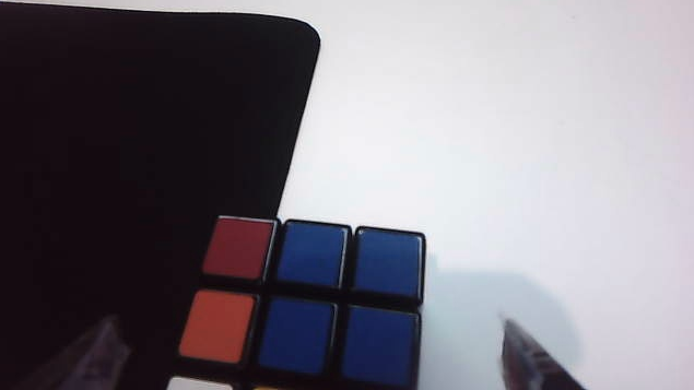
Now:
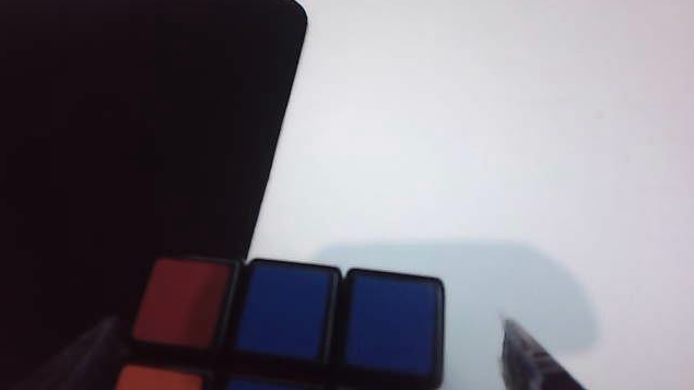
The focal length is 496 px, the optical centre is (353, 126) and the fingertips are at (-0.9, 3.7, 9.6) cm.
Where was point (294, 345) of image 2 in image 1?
[318, 276]
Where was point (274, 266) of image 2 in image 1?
[302, 224]
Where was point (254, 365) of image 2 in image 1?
[289, 289]
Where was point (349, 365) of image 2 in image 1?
[357, 289]
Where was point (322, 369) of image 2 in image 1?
[339, 292]
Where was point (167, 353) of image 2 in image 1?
[227, 282]
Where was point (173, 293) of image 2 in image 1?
[230, 241]
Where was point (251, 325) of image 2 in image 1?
[287, 263]
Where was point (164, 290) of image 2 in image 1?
[223, 239]
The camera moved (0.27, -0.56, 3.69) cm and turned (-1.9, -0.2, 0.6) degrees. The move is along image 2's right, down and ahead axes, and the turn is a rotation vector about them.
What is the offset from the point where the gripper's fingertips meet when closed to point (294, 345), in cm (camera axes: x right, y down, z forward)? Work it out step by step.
Match in image 1: (318, 276)
Lens distortion: small
Corrected for the turn = (318, 276) rotated by (1.9, 0.2, -0.6) degrees = (322, 259)
Disparity in y = 259 − 345 = -86 px
Pixels from centre = 259 − 126 = 133 px
Depth = (focal length × move down − pixels from centre × move ahead) / disparity = (496 × (-0.56) − 133 × 3.69) / (-86) = (-277.76 − 490.77) / (-86) = -768.53 / (-86) = 8.9 cm
Right of the camera = (x − centre x) × depth / focal length = (294 − 353) × 8.9 / 496 = -1.1 cm
Down from the camera = (y − centre y) × depth / focal length = (345 − 126) × 8.9 / 496 = 3.9 cm
Offset = (right, down, depth) − fingertips = (-1.1, 3.9, 8.9) − (-0.9, 3.7, 9.6) = (-0.2, 0.2, -0.7) cm
Between the fingers? yes
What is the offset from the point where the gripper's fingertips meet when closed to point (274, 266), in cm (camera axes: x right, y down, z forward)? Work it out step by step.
Match in image 1: (302, 224)
Lens distortion: small
Corrected for the turn = (302, 224) rotated by (1.9, 0.2, -0.6) degrees = (305, 207)
Disparity in y = 207 − 266 = -59 px
Pixels from centre = 207 − 126 = 81 px
Depth = (focal length × move down − pixels from centre × move ahead) / disparity = (496 × (-0.56) − 81 × 3.69) / (-59) = (-277.76 − 298.89) / (-59) = -576.65 / (-59) = 9.8 cm
Right of the camera = (x − centre x) × depth / focal length = (274 − 353) × 9.8 / 496 = -1.6 cm
Down from the camera = (y − centre y) × depth / focal length = (266 − 126) × 9.8 / 496 = 2.8 cm
Offset = (right, down, depth) − fingertips = (-1.6, 2.8, 9.8) − (-0.9, 3.7, 9.6) = (-0.7, -0.9, 0.2) cm
Between the fingers? maybe
